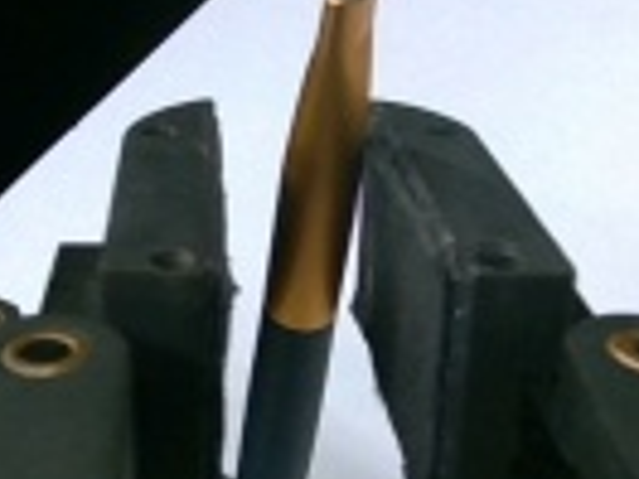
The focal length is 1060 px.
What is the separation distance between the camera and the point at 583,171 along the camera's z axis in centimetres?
32.4

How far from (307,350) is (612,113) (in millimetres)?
261

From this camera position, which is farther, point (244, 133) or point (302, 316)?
point (244, 133)

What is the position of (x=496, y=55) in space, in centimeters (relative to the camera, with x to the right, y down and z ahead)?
(6.5, -6.9, 39.6)

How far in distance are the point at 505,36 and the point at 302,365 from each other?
0.33 m

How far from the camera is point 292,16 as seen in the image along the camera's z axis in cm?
52.6

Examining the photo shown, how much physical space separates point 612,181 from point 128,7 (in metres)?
1.03

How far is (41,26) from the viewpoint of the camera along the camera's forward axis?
1.18 metres

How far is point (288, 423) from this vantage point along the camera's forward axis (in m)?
0.12

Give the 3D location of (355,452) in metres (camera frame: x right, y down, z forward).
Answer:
(0.009, 0.056, 0.292)

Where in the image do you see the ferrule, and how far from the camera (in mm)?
[317,200], 90 mm

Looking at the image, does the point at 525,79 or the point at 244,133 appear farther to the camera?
the point at 244,133

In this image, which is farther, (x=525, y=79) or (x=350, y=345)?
(x=525, y=79)

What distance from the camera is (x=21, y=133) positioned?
1.19m

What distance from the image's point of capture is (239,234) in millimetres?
405

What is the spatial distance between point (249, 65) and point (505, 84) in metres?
0.17

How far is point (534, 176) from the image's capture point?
33.3 cm

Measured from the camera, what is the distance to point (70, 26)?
1.21m
